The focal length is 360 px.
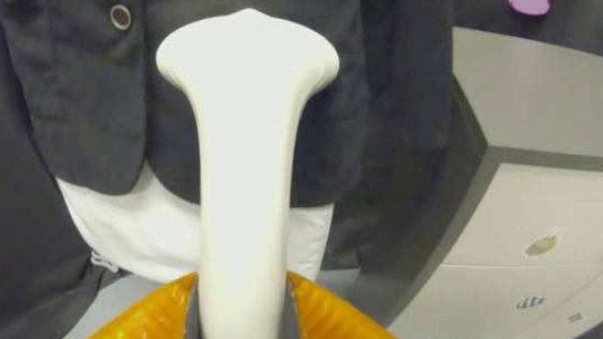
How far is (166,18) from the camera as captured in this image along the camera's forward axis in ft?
0.759

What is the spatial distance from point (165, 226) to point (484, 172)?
1.069ft

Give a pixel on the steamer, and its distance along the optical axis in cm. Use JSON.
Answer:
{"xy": [245, 173], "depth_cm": 13.3}

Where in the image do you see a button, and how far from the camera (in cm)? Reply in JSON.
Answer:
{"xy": [121, 17], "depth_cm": 22.7}

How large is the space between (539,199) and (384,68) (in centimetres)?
19.1

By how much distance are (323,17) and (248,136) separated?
149 mm

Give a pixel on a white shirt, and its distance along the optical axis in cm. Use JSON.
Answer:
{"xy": [147, 228], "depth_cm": 38.4}

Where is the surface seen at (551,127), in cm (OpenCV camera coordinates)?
(20.8, -3.0, 23.7)

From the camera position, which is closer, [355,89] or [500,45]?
[355,89]

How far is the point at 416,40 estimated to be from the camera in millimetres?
247

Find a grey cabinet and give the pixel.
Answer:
[591,173]

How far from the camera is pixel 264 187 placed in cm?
13.3

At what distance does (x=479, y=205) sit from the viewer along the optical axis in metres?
0.267

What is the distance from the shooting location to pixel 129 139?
0.290 metres

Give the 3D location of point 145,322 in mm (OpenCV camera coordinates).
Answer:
(-46, 58, 96)

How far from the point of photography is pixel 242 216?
5.00 inches

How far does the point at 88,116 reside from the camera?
0.286 meters

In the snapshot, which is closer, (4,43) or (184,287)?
(184,287)

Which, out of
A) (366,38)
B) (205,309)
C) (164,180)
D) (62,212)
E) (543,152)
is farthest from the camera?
(62,212)

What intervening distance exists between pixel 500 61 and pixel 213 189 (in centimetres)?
36.1

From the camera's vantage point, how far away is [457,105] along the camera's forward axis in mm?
295
